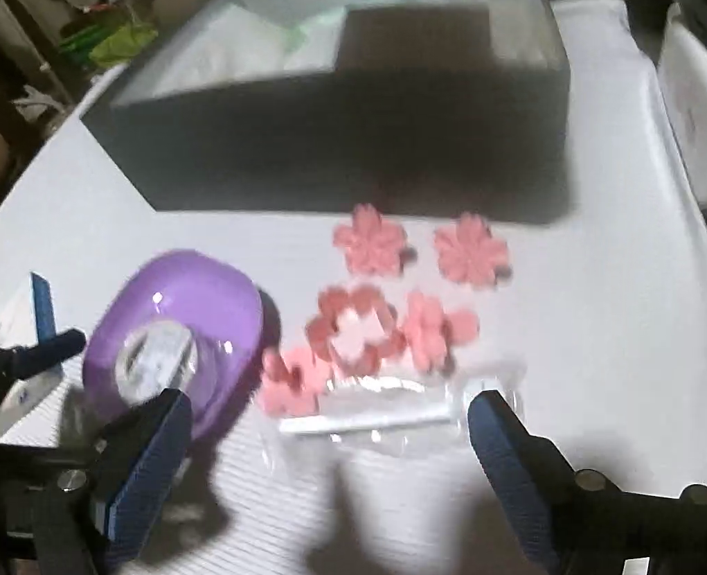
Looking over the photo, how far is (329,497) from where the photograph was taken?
196 mm

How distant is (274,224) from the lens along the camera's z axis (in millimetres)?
302

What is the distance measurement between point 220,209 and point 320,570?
265 mm

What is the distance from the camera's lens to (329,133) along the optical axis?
0.225m

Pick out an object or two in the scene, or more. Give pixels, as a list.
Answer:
- clear packet (380, 418)

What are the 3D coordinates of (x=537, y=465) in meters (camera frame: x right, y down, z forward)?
(0.041, 0.040, 0.083)

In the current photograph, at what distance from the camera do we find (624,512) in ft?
0.213

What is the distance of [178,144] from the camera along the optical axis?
25.8 cm

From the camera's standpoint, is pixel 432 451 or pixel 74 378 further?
pixel 74 378

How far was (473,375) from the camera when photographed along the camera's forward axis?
21.3 cm

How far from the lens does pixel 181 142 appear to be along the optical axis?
256 mm

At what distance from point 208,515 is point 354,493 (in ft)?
0.274

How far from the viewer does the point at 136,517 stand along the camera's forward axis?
7.3 cm

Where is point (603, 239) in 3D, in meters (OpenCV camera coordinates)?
(0.156, -0.029, 0.232)

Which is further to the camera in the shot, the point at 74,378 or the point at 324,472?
the point at 74,378

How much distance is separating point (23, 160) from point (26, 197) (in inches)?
23.67

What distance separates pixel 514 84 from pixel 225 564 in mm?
279

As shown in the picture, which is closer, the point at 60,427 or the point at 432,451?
the point at 432,451
